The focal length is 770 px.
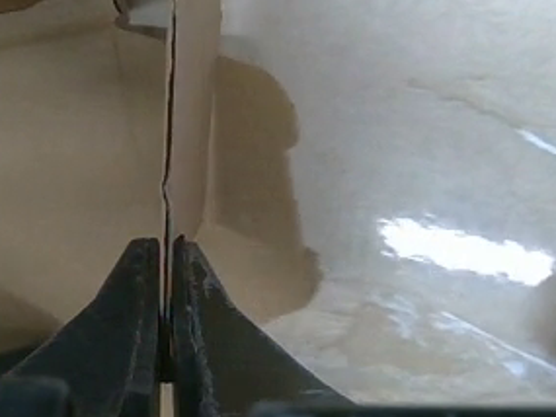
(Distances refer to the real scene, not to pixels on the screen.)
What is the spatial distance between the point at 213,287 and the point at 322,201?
0.104 m

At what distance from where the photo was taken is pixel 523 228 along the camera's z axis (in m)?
0.220

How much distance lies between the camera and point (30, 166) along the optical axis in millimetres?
213

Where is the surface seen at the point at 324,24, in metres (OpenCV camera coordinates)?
(0.012, -0.049, 0.203)

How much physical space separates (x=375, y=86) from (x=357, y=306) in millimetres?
63

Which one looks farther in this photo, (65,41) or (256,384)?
(65,41)

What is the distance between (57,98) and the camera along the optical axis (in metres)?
0.208

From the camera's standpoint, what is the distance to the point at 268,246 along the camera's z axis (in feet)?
0.724

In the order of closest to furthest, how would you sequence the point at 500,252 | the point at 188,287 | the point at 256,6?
the point at 188,287, the point at 256,6, the point at 500,252

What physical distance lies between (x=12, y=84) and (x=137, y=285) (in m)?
0.115

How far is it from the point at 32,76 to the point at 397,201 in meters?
0.107

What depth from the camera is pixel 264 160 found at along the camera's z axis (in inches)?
8.40

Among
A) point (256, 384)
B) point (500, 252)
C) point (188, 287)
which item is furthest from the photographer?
point (500, 252)

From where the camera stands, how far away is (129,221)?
0.714 ft

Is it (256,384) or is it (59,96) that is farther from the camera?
(59,96)

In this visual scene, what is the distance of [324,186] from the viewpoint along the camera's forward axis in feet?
0.708

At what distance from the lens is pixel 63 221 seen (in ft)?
0.715

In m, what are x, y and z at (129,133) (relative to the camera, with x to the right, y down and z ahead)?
(-0.041, -0.021, 0.210)

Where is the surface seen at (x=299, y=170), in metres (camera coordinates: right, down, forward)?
(0.005, -0.011, 0.214)

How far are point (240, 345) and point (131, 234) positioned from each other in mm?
131

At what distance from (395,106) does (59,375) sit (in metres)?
0.147

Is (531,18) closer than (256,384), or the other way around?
(256,384)

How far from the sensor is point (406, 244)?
8.69 inches
